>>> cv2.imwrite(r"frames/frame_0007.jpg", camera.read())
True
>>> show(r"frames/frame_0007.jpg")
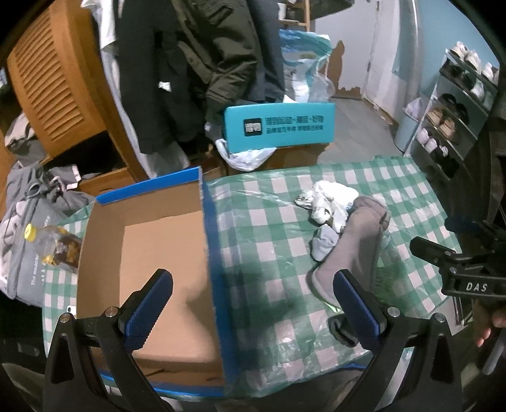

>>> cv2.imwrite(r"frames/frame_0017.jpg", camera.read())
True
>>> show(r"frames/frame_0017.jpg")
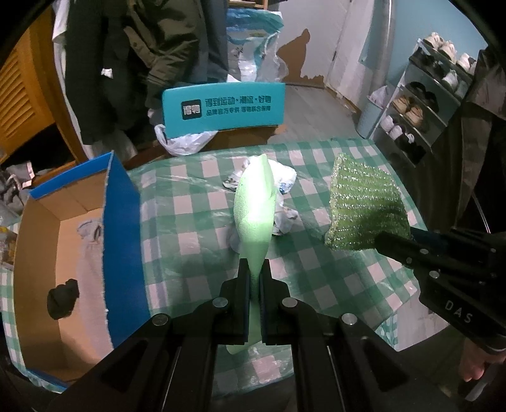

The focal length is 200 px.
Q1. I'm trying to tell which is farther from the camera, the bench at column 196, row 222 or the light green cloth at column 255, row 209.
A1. The bench.

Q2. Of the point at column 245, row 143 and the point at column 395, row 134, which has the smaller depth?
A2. The point at column 245, row 143.

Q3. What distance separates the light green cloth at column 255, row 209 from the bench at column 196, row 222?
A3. 20.1 cm.

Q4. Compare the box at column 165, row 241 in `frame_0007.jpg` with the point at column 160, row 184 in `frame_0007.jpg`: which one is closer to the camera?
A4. The point at column 160, row 184 in `frame_0007.jpg`.

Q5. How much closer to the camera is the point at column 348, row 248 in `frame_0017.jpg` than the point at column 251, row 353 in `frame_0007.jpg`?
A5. 9.0 cm.

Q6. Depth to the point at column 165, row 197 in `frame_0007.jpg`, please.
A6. 32.2 cm.

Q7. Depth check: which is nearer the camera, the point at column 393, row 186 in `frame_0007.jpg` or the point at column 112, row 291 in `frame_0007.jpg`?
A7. The point at column 112, row 291 in `frame_0007.jpg`.

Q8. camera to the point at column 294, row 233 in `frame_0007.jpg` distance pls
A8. 35.3 cm.

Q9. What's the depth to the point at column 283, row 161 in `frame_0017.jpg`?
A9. 38.5 cm.

